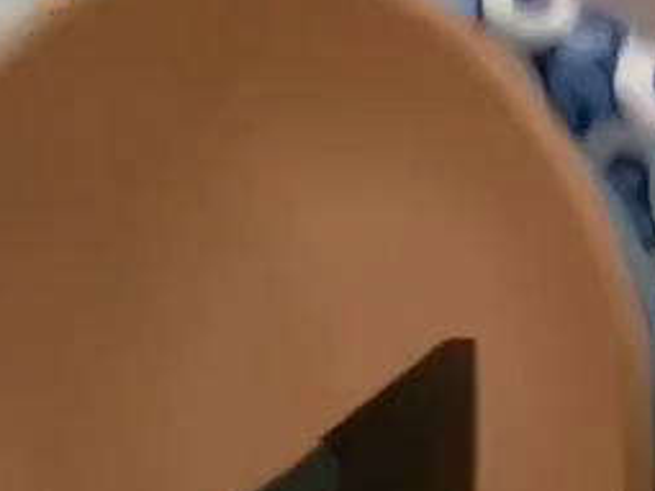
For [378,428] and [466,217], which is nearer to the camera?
[378,428]

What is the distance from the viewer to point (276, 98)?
0.163 meters

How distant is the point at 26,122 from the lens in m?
0.170

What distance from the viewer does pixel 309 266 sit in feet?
0.581

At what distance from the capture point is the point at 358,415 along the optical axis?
81 millimetres

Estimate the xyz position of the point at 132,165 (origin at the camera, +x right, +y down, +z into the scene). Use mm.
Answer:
(-38, -16, 178)

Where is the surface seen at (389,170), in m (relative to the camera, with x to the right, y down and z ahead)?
(0.013, -0.014, 0.161)

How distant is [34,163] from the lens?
0.175 metres

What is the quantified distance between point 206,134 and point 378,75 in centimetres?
4.2

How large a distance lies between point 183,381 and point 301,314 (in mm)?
30

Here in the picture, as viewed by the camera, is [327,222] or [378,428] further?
[327,222]

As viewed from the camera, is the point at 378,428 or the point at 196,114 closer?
the point at 378,428

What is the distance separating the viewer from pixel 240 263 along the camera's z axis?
18.3 cm

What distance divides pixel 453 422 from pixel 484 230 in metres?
0.070

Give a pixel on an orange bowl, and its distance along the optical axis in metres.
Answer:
(217, 284), 0.185 metres

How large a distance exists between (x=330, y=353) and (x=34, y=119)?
72 mm

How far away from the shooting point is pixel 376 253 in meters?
0.168

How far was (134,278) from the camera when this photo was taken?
7.35 inches
